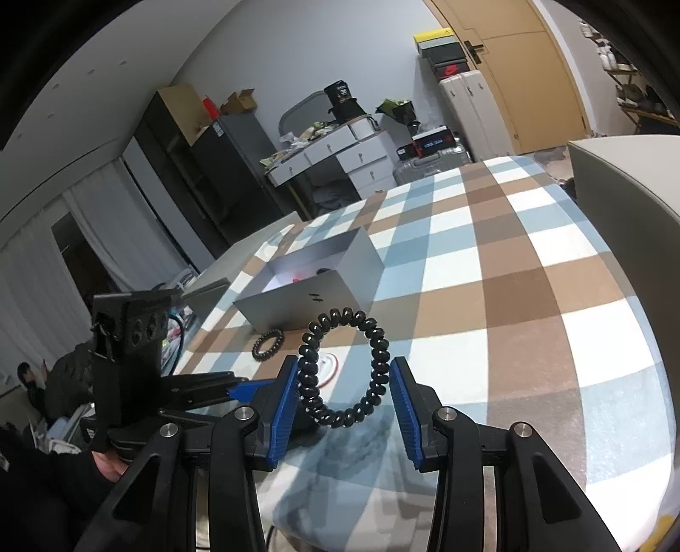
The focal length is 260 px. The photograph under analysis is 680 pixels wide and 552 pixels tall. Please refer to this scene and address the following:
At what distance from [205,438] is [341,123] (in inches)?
78.05

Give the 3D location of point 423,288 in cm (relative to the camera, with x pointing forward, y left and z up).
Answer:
(26.4, -7.9, 0.6)

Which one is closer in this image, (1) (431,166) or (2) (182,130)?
(1) (431,166)

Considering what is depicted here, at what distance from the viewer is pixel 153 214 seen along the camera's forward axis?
259.0 centimetres

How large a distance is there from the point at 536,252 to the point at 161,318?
13.47 inches

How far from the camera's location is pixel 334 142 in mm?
1598

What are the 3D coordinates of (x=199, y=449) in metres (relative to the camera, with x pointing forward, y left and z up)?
(0.060, 0.045, -0.047)

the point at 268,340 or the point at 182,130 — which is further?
the point at 182,130

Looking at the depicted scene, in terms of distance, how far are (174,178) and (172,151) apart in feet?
1.065

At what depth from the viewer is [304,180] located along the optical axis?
2292 millimetres

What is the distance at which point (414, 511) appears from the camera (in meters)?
0.106

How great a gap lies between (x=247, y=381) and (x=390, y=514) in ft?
0.504

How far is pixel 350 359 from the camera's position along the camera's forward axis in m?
0.237

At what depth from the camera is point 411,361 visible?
0.200 m

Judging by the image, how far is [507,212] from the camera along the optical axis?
289mm

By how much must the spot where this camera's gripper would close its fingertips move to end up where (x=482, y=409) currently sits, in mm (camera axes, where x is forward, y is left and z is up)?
(8, -84, -36)

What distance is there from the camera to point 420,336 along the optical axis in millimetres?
215

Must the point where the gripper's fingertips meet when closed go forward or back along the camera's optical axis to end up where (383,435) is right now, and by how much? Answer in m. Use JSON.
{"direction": "forward", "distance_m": 0.030}

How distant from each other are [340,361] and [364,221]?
364 millimetres

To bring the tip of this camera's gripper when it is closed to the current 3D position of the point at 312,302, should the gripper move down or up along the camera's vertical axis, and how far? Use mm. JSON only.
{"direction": "up", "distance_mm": 28}

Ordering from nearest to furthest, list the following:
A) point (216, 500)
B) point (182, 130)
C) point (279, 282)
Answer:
point (216, 500) < point (279, 282) < point (182, 130)

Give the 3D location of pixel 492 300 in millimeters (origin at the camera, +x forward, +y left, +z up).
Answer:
(200, -125, -5)

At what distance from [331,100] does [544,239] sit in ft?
5.969

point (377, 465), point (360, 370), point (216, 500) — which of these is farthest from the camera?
point (360, 370)

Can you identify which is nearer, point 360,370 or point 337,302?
point 360,370

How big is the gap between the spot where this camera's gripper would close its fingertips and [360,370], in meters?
0.096

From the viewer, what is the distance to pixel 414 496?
11.4cm
